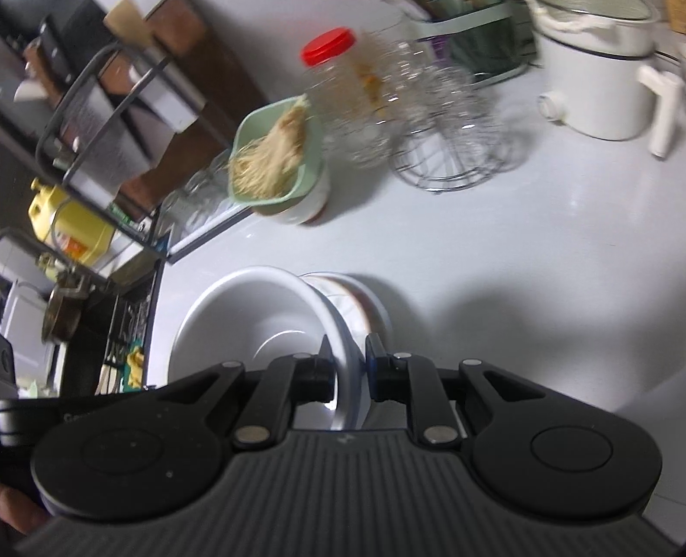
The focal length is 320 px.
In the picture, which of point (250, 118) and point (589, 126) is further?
point (250, 118)

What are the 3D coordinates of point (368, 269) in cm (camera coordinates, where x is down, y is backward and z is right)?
(-1.1, -37.3, 3.0)

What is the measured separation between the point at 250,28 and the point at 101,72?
0.822ft

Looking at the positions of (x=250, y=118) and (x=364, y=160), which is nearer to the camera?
(x=250, y=118)

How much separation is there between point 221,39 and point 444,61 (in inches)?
14.26

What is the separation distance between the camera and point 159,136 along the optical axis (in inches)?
15.52

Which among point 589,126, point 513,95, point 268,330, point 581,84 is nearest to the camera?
point 268,330

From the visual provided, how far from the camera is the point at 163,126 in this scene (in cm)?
38.4

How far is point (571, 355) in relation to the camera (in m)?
0.23

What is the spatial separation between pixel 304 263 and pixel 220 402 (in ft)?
1.18

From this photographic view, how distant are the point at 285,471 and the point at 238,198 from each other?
0.41 metres

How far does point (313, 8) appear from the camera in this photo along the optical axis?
14.81 inches

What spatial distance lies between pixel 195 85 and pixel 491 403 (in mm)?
530

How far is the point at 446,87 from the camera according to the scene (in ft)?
0.88

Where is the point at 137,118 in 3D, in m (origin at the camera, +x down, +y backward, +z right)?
(-0.232, -0.357, -0.305)

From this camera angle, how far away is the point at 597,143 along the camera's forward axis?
0.29 m

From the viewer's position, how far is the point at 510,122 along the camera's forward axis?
0.37 metres

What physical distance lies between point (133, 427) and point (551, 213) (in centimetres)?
37.5

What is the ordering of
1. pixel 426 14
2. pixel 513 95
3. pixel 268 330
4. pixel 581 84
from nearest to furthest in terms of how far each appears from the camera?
pixel 268 330
pixel 581 84
pixel 426 14
pixel 513 95

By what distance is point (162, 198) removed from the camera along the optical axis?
0.57 meters

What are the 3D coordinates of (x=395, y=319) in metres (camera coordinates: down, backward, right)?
(0.043, -0.329, 0.054)

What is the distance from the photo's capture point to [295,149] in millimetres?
326
